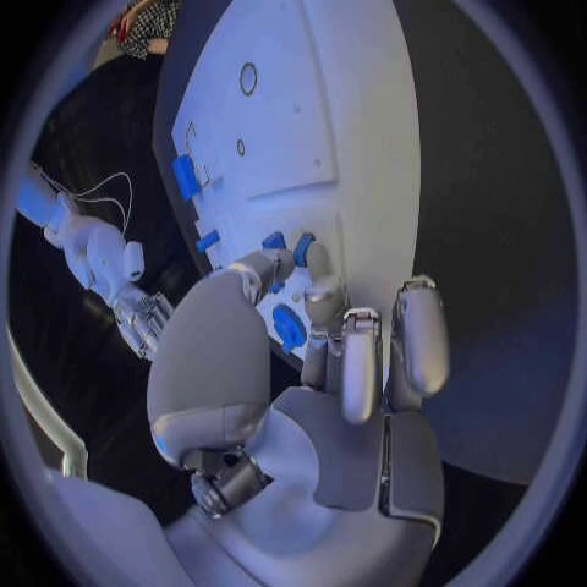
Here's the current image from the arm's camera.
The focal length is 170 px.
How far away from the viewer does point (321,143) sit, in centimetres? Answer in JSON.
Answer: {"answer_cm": 8.6}
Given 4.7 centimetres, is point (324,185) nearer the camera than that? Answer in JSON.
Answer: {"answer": false}
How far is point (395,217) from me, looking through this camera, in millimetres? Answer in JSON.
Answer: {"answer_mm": 85}
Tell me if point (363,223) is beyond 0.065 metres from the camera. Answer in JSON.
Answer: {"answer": true}
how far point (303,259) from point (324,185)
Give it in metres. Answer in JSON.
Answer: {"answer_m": 0.046}
